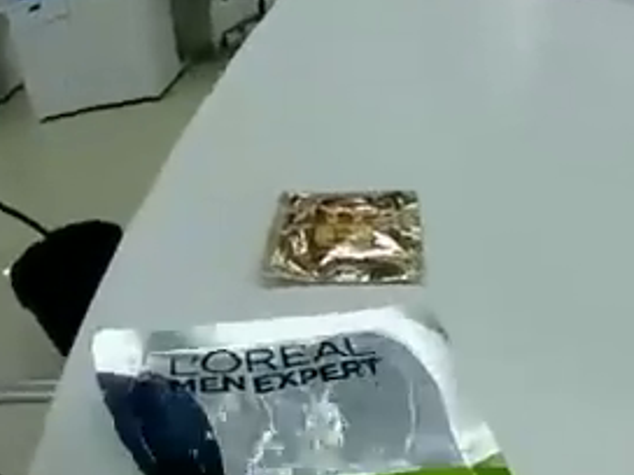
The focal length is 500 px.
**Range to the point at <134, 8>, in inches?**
roughly 82 in

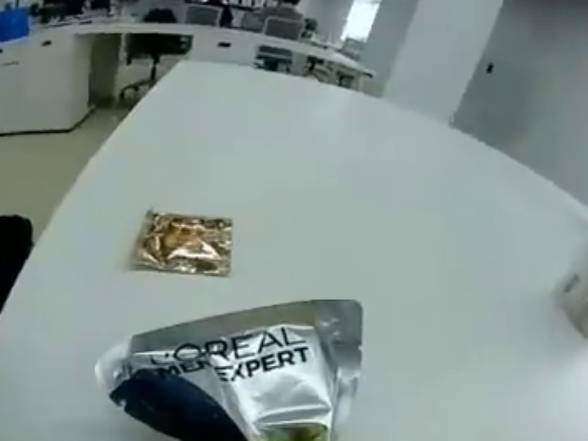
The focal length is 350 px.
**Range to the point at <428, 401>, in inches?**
roughly 7 in

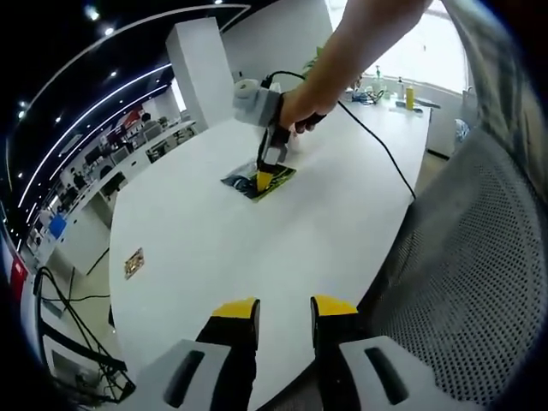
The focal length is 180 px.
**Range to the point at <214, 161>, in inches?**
roughly 21 in

